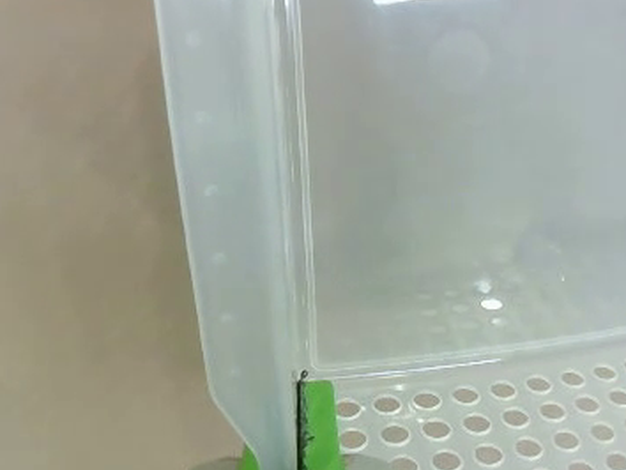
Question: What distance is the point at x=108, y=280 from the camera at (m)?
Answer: 0.197 meters

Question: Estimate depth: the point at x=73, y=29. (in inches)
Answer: 6.4 inches

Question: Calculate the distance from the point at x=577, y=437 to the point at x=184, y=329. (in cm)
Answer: 13.1 centimeters

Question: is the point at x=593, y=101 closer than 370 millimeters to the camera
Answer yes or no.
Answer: Yes

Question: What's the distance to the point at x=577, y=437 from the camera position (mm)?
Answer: 181 millimeters

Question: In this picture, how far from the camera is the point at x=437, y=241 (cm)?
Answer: 19.6 centimeters

